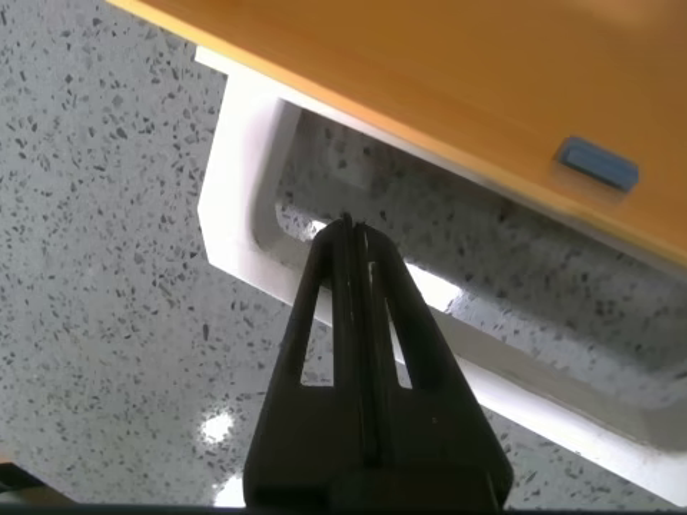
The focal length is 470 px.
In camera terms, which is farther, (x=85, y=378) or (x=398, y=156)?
(x=85, y=378)

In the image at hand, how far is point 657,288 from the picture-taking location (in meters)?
0.137

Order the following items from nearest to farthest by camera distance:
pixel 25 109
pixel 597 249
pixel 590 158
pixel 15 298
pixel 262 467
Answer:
1. pixel 262 467
2. pixel 590 158
3. pixel 597 249
4. pixel 25 109
5. pixel 15 298

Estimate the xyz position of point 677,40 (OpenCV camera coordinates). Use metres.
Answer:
(0.078, -0.051, 0.113)

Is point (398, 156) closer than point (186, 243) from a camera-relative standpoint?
Yes

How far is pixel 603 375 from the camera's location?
0.151 metres

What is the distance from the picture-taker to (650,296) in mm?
139

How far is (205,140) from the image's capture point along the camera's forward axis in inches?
5.99

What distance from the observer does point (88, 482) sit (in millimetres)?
239

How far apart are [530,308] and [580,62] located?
0.071 metres

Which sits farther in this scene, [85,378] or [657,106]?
[85,378]

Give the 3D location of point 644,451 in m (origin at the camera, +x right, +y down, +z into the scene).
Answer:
(0.084, 0.054, 0.134)

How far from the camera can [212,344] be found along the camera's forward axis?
183 millimetres

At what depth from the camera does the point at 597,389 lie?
0.145 meters

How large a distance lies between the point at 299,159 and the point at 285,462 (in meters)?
0.101

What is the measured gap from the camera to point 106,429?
21.9 cm

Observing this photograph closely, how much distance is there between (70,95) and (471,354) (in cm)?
15.8

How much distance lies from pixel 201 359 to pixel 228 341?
0.017 metres

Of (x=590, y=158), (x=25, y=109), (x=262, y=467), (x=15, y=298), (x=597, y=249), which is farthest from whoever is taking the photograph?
(x=15, y=298)

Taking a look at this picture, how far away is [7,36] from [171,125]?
6.8 centimetres

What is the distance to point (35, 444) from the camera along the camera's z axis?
238 mm

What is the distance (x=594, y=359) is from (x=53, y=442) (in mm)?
255

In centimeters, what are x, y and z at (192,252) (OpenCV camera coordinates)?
(-5.6, -0.2, 16.9)
